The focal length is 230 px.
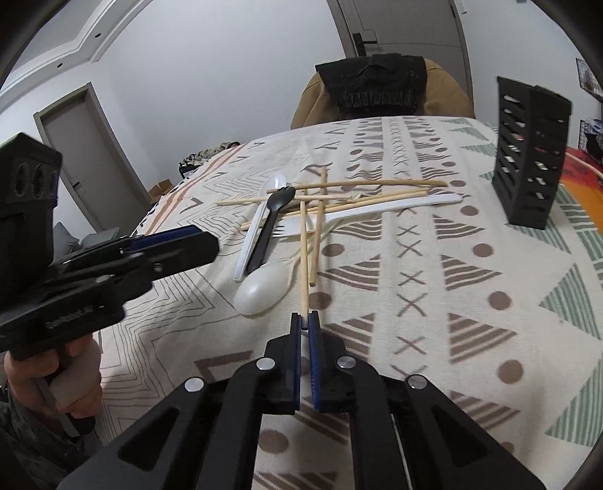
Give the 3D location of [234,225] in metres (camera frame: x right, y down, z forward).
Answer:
(-0.074, -0.036, 0.245)

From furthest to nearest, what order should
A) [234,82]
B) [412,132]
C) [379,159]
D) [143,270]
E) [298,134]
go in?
[234,82]
[298,134]
[412,132]
[379,159]
[143,270]

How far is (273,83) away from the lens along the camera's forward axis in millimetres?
1337

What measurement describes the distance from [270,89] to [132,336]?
179.9 cm

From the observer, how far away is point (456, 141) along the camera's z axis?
0.258 m

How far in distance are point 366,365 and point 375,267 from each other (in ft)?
0.301

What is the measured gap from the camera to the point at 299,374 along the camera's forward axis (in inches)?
3.03

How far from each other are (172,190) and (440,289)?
512 mm

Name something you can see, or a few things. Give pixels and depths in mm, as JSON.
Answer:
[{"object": "white fork", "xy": [373, 209], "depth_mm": 196}]

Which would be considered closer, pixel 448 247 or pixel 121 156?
pixel 448 247

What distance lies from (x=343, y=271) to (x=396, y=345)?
2.61 inches

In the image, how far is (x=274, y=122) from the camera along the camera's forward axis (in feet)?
5.213

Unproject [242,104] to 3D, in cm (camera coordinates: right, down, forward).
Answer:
(-46.7, -122.4, 149.9)

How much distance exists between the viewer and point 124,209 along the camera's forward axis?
2083 millimetres

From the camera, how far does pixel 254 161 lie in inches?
14.84

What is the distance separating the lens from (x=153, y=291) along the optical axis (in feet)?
0.697

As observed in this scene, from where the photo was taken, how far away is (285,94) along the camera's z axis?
1398 millimetres

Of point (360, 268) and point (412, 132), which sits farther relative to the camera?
point (412, 132)
